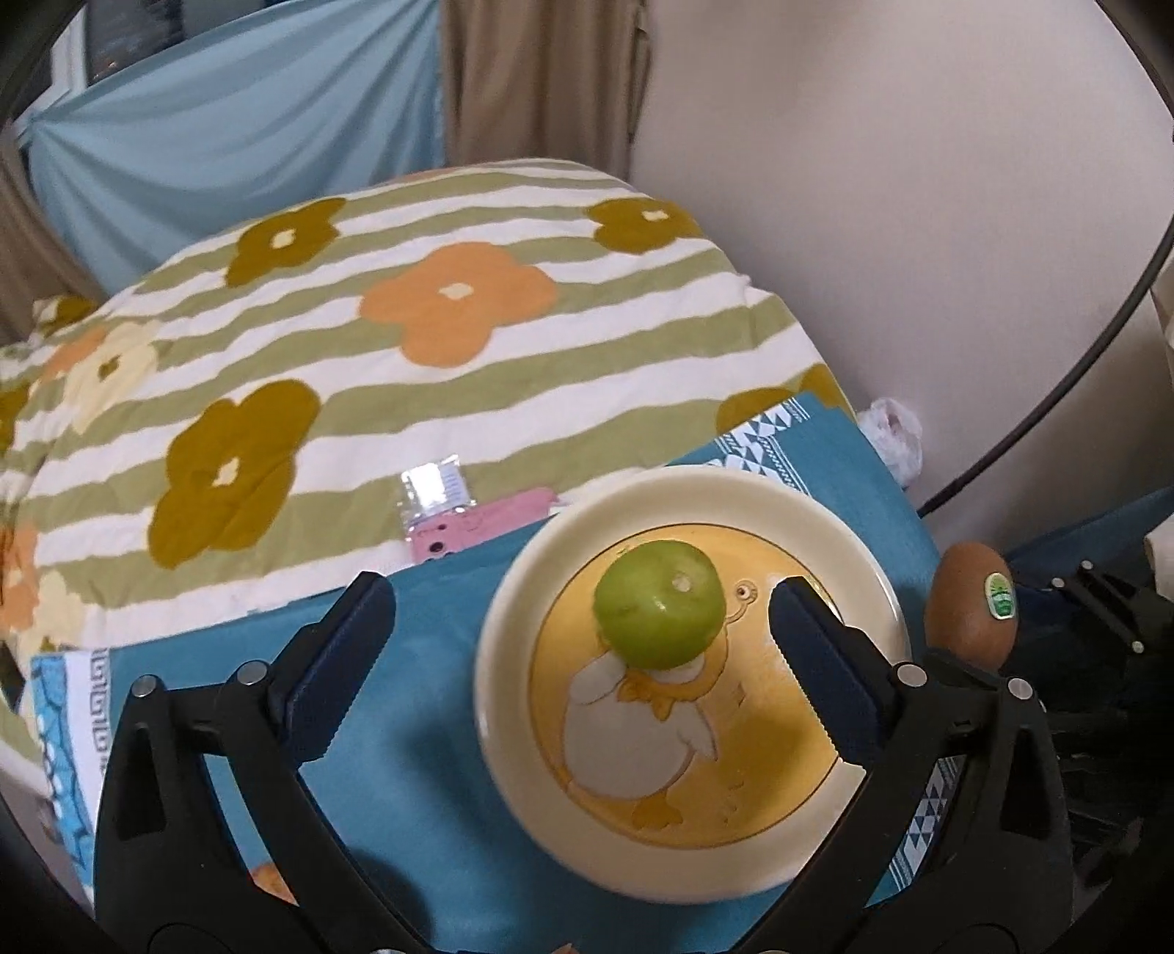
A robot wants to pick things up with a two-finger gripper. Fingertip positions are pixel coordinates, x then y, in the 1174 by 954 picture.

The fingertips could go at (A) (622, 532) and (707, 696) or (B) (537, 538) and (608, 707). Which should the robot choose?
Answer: A

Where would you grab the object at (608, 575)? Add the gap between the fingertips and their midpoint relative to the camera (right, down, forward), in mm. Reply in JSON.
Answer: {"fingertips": [[586, 568], [725, 663]], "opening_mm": 74, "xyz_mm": [31, 71, 181]}

